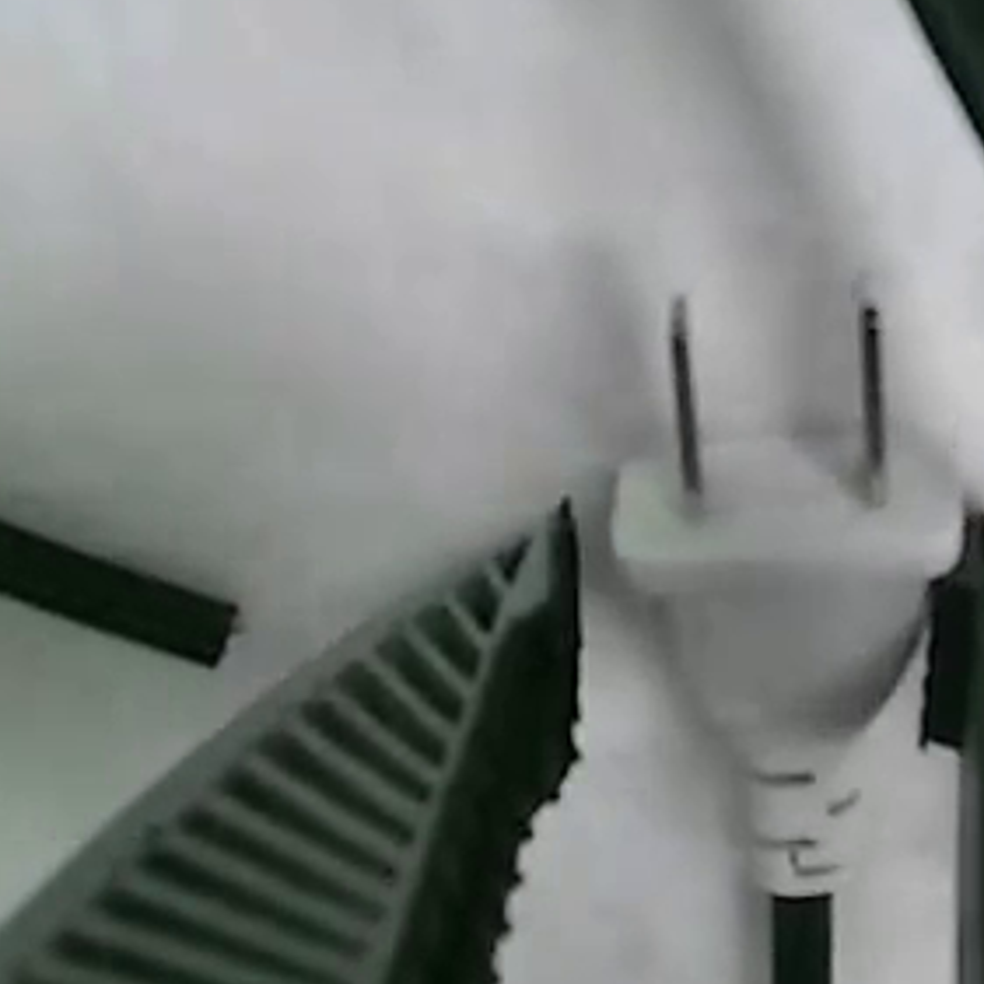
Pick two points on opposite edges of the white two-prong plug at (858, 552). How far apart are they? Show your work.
Physical span ≈ 2.3 cm
Edge pixels: (674, 633), (960, 509)
Span in pixels = √((960 - 674)² + (633 - 509)²) = 312 px
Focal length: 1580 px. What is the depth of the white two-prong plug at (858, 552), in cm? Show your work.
Distance from the camera = focal length × physical span / span in pixels = 1580 × 2.3 / 312 = 11.6 cm
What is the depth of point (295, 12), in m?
0.113
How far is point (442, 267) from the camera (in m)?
0.122
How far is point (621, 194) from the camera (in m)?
0.119
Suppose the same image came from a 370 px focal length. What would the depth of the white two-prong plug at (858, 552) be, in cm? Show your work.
Distance from the camera = focal length × physical span / span in pixels = 370 × 2.3 / 312 = 2.7 cm
